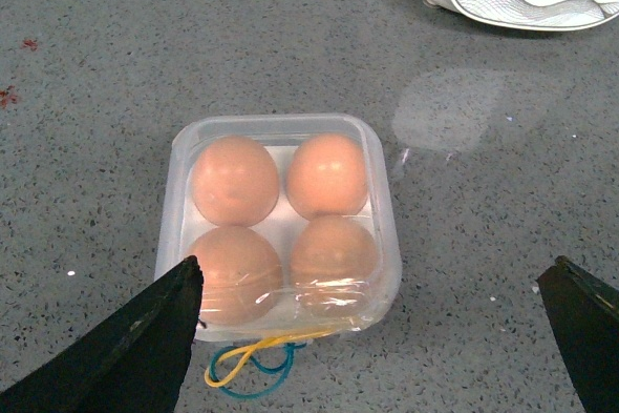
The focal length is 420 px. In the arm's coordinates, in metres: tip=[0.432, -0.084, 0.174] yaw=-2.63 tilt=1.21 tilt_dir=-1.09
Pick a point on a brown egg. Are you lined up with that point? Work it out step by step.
Brown egg: pixel (236, 179)
Going straight down, the gripper lands at: (330, 391)
Offset right in the image ~ -0.047 m
Offset up in the image ~ 0.068 m
Image right, in the arm's axes = (cos(yaw), sin(yaw)) = (cos(-2.63), sin(-2.63)) = (-0.872, -0.490)
Image up, in the arm's axes = (-sin(yaw), cos(yaw)) = (0.490, -0.872)
Move = offset right * image right + offset up * image up = -0.047 * (-0.872, -0.490) + 0.068 * (0.490, -0.872) = (0.074, -0.036) m
Target = tip + move = (0.432, -0.084) + (0.074, -0.036) = (0.506, -0.120) m
Length of the move = sqrt(0.074**2 + (-0.036)**2) = 0.082 m
Lined up (within 0.02 m)? 0.082 >= 0.02, so no
